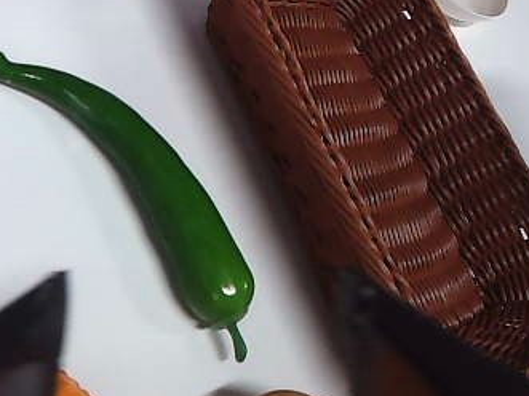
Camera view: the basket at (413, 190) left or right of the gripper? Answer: Hmm, right.
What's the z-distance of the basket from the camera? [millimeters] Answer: Maybe 469 mm.
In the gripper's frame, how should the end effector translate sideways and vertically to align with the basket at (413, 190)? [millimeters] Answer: The gripper should go 134 mm right and 119 mm down.
